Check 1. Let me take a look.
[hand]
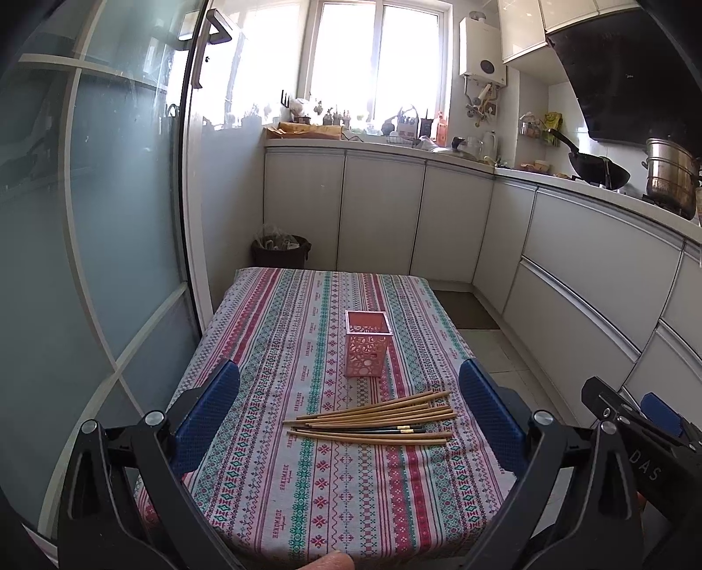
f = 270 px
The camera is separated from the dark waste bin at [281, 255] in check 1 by 1159 millimetres.
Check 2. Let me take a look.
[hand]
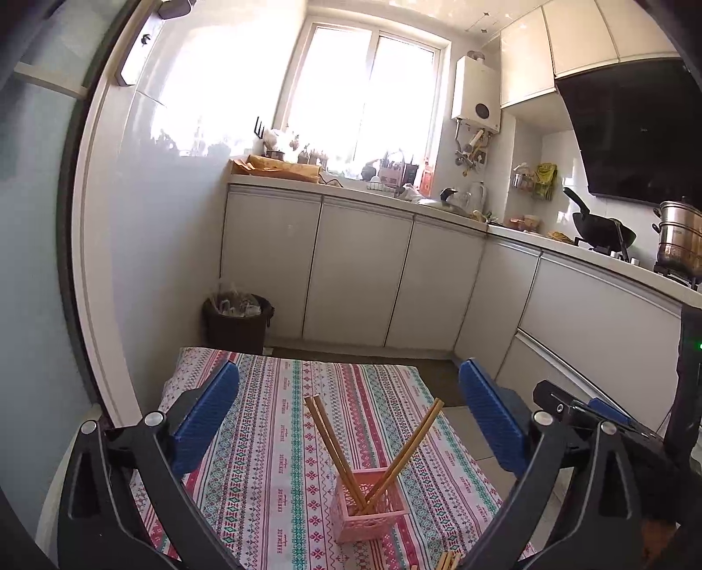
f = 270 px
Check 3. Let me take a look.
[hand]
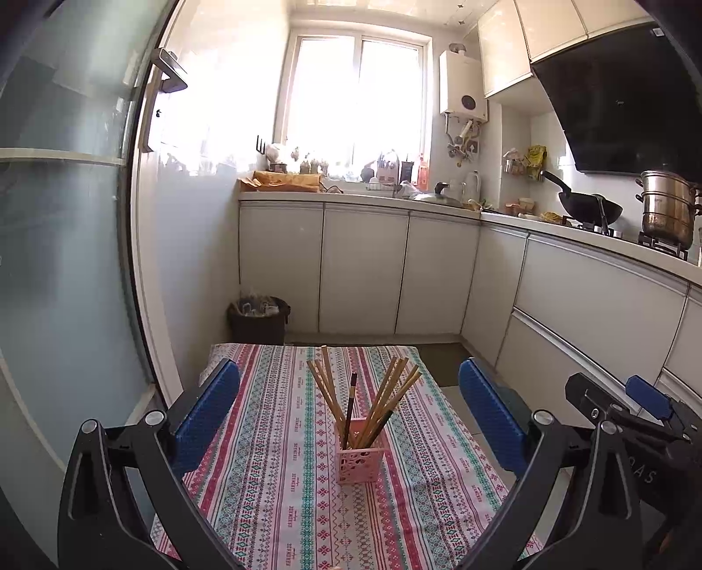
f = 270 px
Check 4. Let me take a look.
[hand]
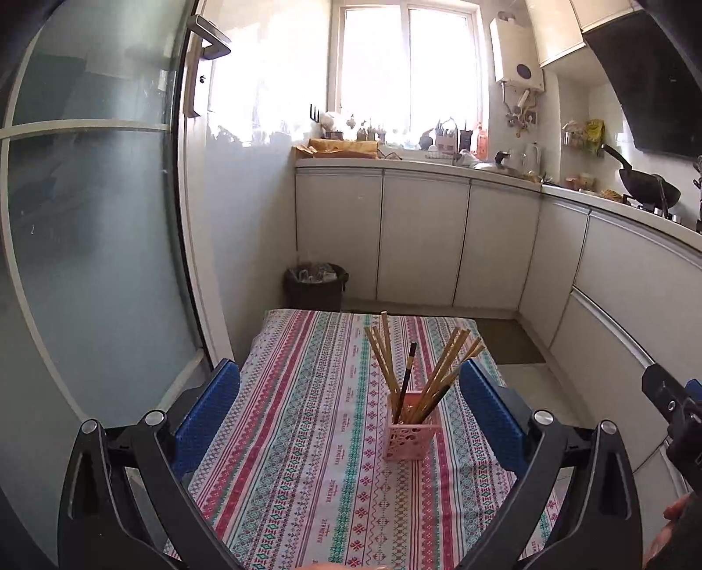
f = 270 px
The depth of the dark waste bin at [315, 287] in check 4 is 1098 millimetres.
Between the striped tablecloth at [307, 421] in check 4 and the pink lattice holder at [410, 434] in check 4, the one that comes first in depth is the pink lattice holder.
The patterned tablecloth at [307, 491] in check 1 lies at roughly 274 millimetres from the camera.
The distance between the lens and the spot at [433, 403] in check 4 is 373 millimetres.
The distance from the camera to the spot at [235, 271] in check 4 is 749 millimetres.
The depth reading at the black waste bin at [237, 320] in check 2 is 894 millimetres.
